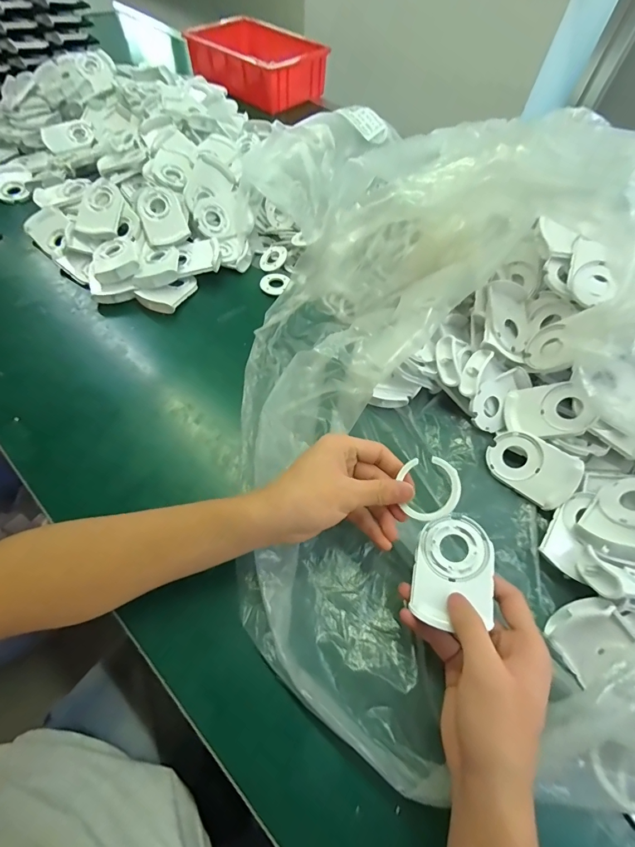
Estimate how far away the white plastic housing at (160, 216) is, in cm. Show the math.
Endpoints: (150, 186), (173, 245)
Actual size: about 9.0 cm
Apparent size = sqrt((173 - 150)^2 + (245 - 186)^2) = 63 px
Focal length: about 380 px
Depth = focal length * actual size / apparent size = 380 * 9.0 / 63 = 54.3 cm
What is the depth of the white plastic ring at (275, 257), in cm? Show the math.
Endpoints: (259, 259), (286, 259)
Actual size: about 4.0 cm
Apparent size = 286 - 259 = 27 px
Depth = focal length * actual size / apparent size = 380 * 4.0 / 27 = 56.3 cm
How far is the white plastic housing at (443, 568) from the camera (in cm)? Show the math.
Endpoints: (451, 514), (451, 633)
Actual size: about 9.2 cm
Apparent size = 633 - 514 = 119 px
Depth = focal length * actual size / apparent size = 380 * 9.2 / 119 = 29.4 cm
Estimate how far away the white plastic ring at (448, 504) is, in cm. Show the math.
Endpoints: (432, 456), (432, 521)
Actual size: about 5.1 cm
Apparent size = 521 - 456 = 65 px
Depth = focal length * actual size / apparent size = 380 * 5.1 / 65 = 29.8 cm
